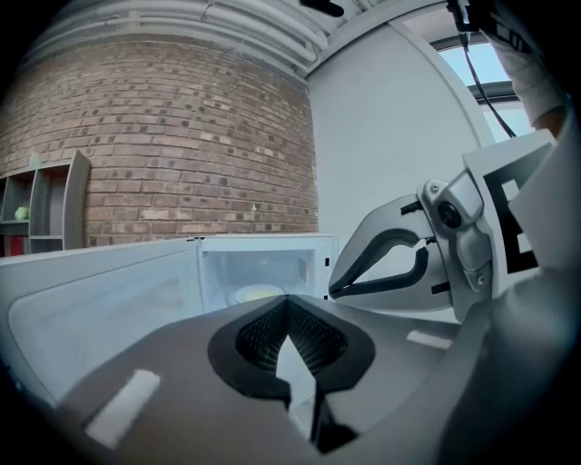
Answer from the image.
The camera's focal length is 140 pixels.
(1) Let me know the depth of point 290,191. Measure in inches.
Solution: Around 34.4 in.
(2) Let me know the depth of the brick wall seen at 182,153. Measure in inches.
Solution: Around 19.2 in.
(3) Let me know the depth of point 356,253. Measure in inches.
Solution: Around 4.3 in.
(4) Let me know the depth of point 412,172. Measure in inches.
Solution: Around 21.7 in.
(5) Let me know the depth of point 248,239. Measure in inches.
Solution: Around 11.6 in.
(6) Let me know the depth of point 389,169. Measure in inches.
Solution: Around 25.5 in.
